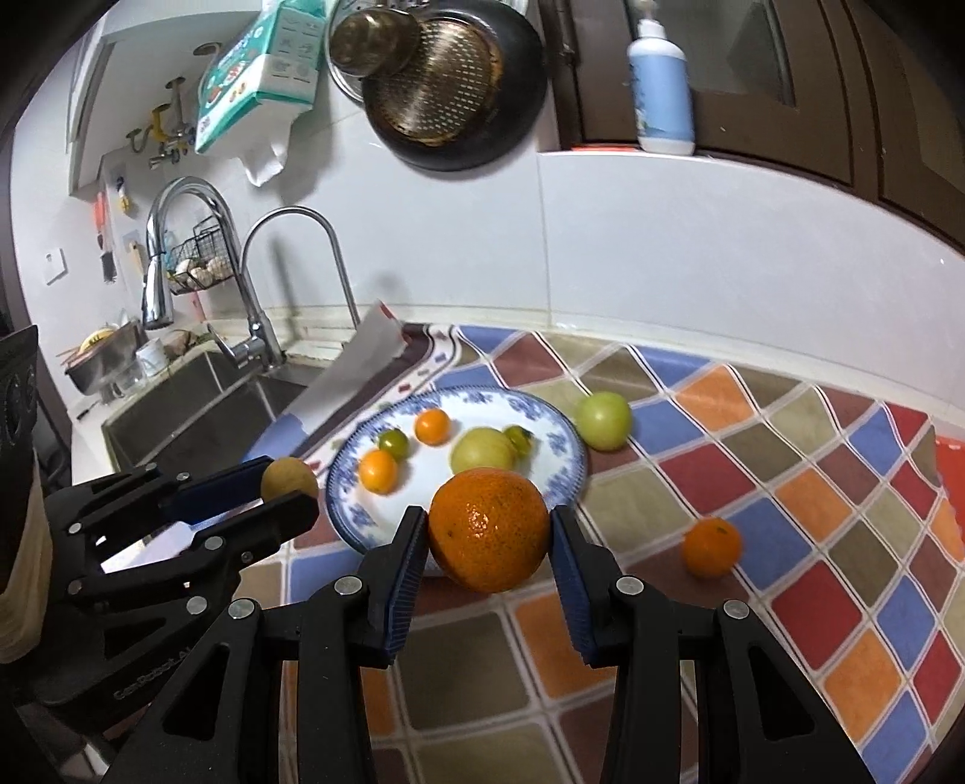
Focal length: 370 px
If the camera panned left, would the faucet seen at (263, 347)'s distance from the centre of the view grow?
no

If a point cloud filter discards everything nearer than a cutoff distance, which of the orange seen at (487, 515) or the faucet could survive while the other is cut?
the faucet

Which way should the camera pan to push the faucet out of the frame as quickly as possible: right or left?
right

If this image loads line by line from the bottom up, which of the orange seen at (487, 515) or the faucet appears on screen first?
the orange

Suppose a depth sensor's output is colored so far things are bright and near things are dark. Which of the orange seen at (487, 515) or the faucet shows up darker?
the orange

